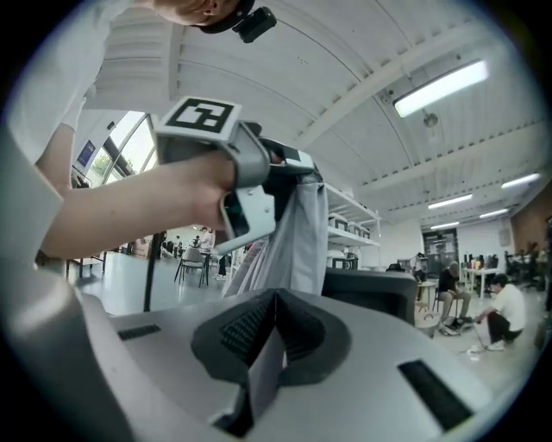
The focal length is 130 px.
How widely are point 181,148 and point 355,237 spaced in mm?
1623

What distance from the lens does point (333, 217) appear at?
1373mm

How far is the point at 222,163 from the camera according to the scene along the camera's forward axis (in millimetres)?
120

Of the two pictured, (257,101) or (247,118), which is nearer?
(257,101)

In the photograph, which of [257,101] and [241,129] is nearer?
[241,129]

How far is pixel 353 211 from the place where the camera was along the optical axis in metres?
1.695

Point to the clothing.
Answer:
(297, 229)

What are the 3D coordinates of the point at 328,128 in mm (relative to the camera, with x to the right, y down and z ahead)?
(631, -1156, 1361)

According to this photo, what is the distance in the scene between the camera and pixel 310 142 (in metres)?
1.627

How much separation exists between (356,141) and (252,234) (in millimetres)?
2363

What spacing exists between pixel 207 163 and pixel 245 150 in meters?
0.041

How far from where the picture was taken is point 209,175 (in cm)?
12.0

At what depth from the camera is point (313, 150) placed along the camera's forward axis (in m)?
2.041

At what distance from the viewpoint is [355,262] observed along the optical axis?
149.5 cm

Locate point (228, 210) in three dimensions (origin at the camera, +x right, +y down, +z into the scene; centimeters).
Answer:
(-5.2, -1.2, 13.3)

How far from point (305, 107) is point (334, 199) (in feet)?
4.064

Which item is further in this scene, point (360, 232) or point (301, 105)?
point (360, 232)

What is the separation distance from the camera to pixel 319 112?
136.4 cm
